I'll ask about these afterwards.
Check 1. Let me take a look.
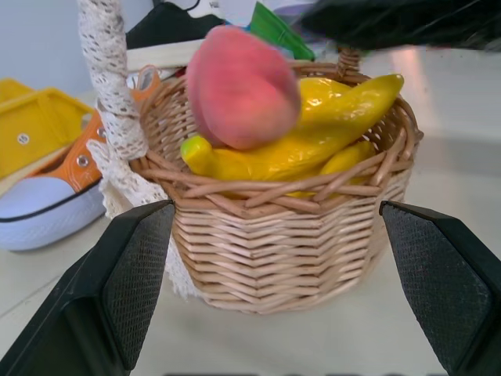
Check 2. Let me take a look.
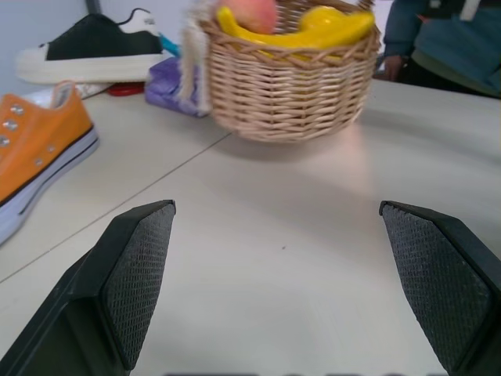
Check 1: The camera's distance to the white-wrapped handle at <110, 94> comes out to 139 millimeters.
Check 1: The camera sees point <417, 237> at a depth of 83 millimeters.
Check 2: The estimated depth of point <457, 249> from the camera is 67 millimeters.
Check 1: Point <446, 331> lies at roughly 70 millimeters from the camera.
